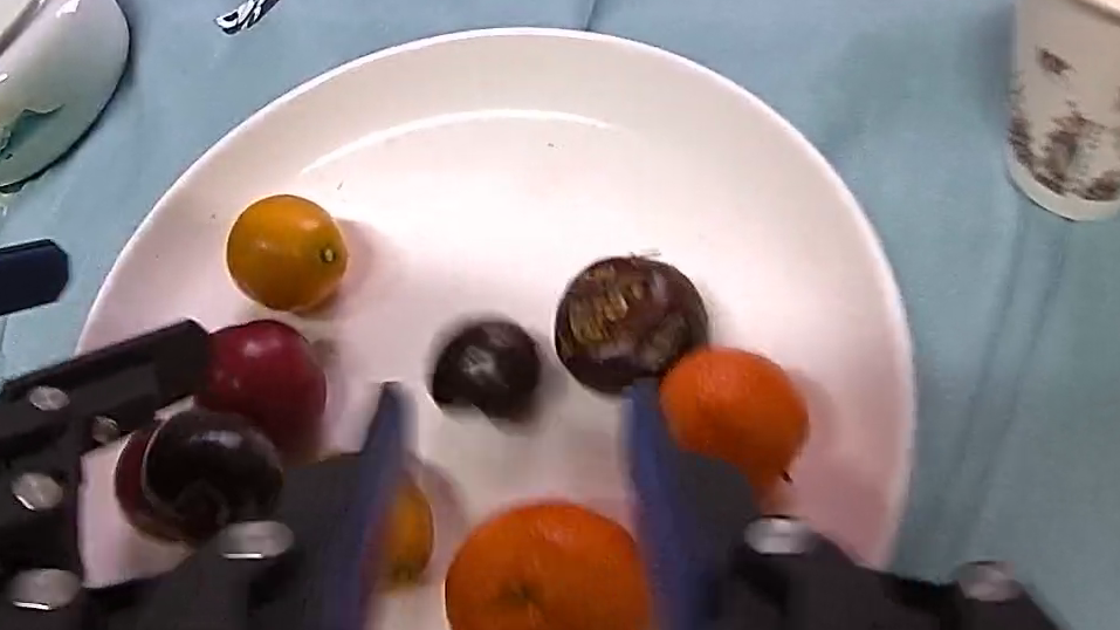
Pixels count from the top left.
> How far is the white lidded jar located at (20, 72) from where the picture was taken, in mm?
It's about 288 millimeters away.
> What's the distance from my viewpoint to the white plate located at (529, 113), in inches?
It's about 9.5 inches away.
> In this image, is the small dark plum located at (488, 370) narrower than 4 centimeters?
Yes.
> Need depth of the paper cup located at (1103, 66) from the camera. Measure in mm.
Roughly 142 millimeters.
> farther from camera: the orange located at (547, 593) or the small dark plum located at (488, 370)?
The small dark plum is more distant.
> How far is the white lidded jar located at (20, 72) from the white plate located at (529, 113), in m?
That's roughly 0.257 meters.
